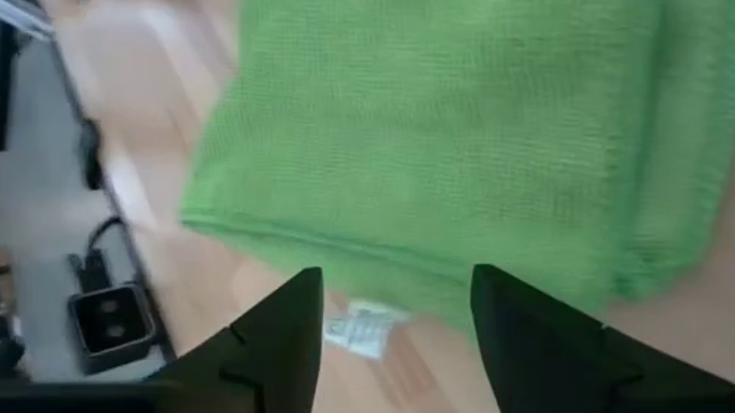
Please determine whether the surface at (129, 325) is closer to the camera than the tag located at (359, 332). Write 1 for yes and 0 for no.
Answer: 0
quick q: the surface at (658, 285) under 2.7 in from the cam? Write 1 for yes and 0 for no.
Answer: 0
How far do you reckon the surface at (318, 19) is from the tag located at (359, 332) (inches)? Tell me briefly.
Answer: 4.7 in or so.
How distant is the surface at (129, 325) from the surface at (591, 258) (inches)? Tell me briefly.
Answer: Around 11.3 in, point to point.
distance camera the surface at (318, 19)
Answer in inches. Tell me briefly.
Answer: I'd say 7.1 in.
Camera distance of the surface at (176, 291) (inches)? Tell me briefly.
Answer: The depth is 12.0 in.
What's the z-distance of the surface at (591, 258) from the camera (inches)? Tell me briefly.
Answer: I'd say 4.9 in.
Along the viewing direction, how far away is the surface at (281, 314) (inches)? Tell me briefly.
Answer: Close to 3.1 in.
